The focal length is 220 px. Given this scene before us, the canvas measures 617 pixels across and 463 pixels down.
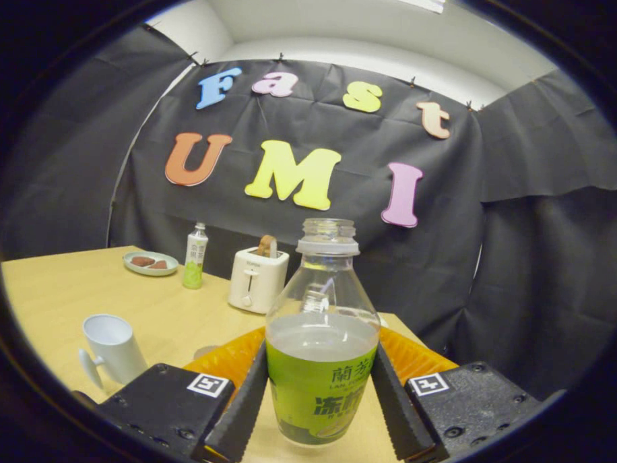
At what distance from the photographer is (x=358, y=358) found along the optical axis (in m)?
0.09

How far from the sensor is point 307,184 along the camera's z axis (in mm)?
826

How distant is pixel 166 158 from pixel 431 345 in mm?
1572

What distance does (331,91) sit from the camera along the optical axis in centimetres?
83.4

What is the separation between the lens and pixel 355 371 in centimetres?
8.6

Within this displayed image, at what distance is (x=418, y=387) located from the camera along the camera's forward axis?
0.06 meters

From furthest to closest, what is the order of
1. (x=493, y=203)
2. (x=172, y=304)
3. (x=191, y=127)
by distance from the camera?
(x=191, y=127)
(x=493, y=203)
(x=172, y=304)

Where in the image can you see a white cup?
(113, 347)

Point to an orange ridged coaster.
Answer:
[225,357]

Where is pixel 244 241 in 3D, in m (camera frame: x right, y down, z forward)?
(-0.249, 0.043, 0.813)

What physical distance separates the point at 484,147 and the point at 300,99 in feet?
3.11

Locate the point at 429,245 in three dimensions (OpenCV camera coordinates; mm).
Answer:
(480, 61, 769)

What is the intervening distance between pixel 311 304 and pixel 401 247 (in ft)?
2.52

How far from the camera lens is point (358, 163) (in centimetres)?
82.5

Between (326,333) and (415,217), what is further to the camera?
(415,217)

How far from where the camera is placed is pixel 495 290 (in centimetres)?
56.7

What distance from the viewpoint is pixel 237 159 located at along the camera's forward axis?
0.83 meters

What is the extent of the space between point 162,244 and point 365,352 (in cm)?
97.6

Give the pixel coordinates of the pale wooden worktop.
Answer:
(87,290)

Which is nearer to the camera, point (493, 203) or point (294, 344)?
point (294, 344)
